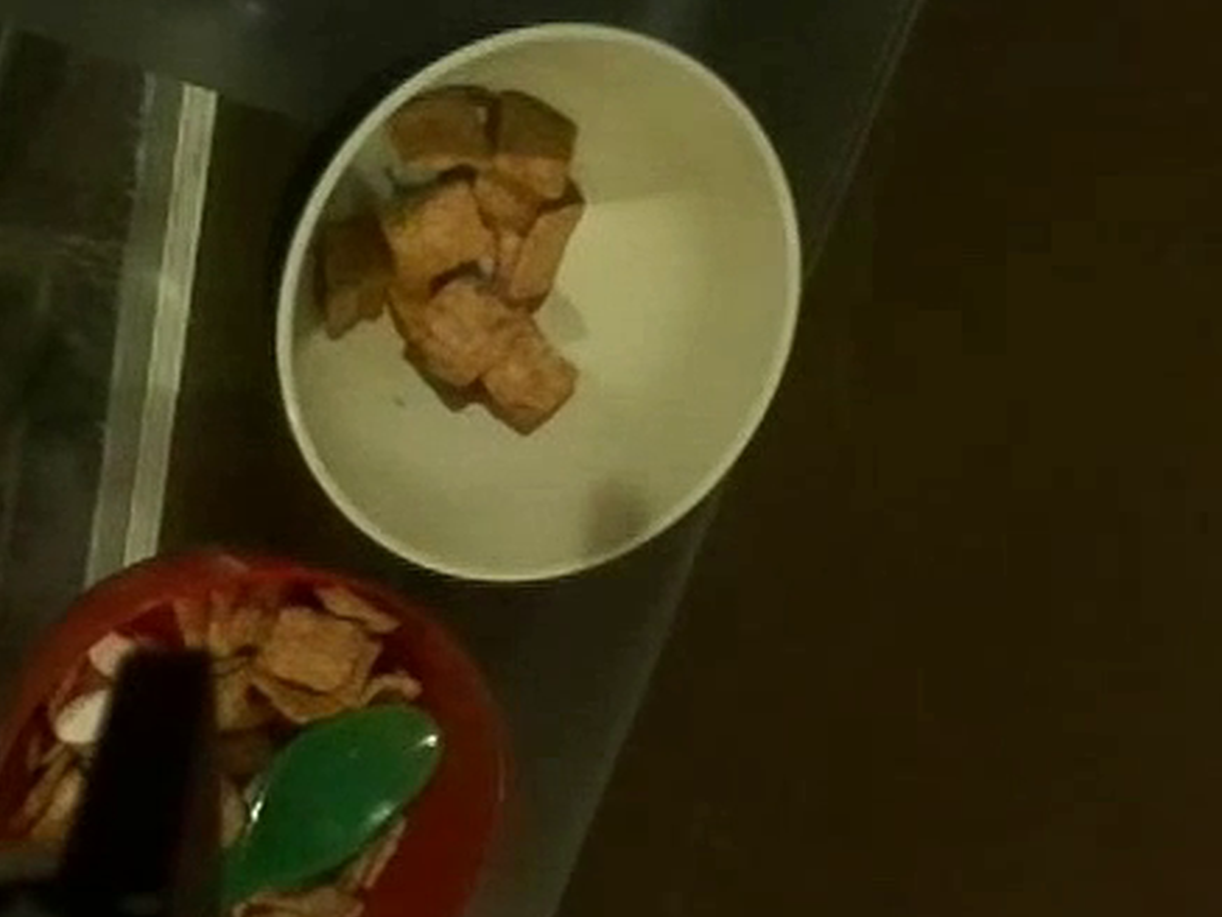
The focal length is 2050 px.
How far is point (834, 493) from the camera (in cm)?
54.4
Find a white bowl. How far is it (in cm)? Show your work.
Location: (485, 504)
Opposite edges: (384, 547), (695, 59)
Apparent span = √((695 - 384)² + (547 - 59)²) = 579 px
Actual span ≈ 11.5 cm
Distance from the camera = focal length · actual span / apparent span = 2050 · 11.5 / 579 = 40.7 cm
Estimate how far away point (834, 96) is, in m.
0.49
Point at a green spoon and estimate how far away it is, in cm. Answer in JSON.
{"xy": [362, 756], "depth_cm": 45.8}
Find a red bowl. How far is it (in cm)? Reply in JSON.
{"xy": [423, 652], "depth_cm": 44.9}
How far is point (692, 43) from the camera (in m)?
0.48
